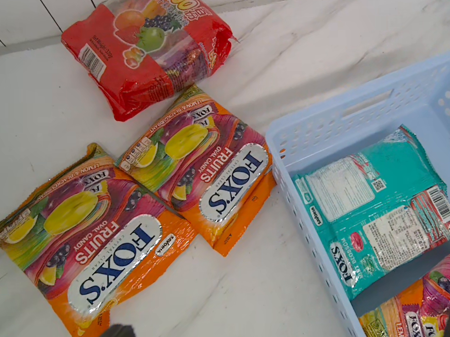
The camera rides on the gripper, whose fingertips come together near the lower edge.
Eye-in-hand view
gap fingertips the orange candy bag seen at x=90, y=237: 0.265 meters.
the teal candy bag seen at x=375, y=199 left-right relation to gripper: Right.
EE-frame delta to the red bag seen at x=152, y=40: 0.136 meters left, 0.042 meters up, 0.313 meters forward.
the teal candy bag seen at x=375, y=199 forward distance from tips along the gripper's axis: 0.208 meters.
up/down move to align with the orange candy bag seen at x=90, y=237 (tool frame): 0.108 meters down.
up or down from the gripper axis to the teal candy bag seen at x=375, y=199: Down.
